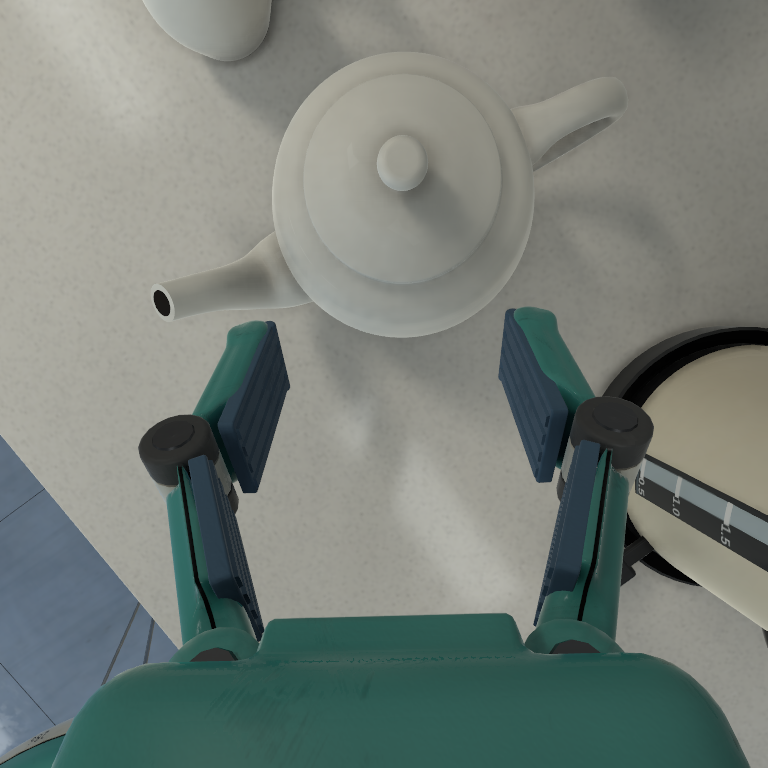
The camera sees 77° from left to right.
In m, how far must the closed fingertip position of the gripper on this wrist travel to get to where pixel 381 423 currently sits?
0.211

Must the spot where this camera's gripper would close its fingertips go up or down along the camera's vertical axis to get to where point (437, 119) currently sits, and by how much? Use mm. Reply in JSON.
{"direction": "up", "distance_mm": 103}

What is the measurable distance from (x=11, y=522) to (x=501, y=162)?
65.45 inches

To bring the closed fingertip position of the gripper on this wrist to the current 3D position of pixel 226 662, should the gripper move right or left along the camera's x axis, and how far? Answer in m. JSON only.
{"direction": "left", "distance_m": 0.021}

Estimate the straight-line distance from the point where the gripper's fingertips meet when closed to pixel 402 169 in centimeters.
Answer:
8.6

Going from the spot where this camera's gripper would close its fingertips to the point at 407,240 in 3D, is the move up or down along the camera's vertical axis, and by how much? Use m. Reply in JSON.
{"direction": "up", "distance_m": 0.056}

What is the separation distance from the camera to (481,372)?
0.337 metres

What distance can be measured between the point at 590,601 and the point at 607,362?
0.290 m

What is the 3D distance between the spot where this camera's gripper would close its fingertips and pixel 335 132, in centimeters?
12.1

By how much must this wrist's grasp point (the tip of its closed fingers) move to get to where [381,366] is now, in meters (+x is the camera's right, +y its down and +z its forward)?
(-0.004, -0.008, 0.202)

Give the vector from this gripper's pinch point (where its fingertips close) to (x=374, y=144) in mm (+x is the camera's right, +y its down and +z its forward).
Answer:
(-6, -93, 58)

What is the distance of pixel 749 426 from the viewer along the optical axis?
22.9 centimetres

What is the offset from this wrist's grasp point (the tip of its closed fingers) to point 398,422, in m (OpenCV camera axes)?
(0.008, 0.032, 0.208)

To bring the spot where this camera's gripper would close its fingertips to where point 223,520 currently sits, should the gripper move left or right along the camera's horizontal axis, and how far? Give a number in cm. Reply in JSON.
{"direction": "left", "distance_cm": 3.1}

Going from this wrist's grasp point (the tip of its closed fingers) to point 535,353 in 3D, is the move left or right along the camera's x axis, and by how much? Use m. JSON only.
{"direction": "right", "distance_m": 0.035}

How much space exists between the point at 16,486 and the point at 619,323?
159.1 cm

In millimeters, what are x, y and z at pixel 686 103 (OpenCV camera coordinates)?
(195, -180, 307)

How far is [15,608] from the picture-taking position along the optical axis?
1392 millimetres

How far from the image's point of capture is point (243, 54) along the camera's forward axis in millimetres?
301

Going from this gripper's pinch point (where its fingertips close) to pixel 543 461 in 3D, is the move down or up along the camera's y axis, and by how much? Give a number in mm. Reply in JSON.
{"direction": "down", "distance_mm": 22}
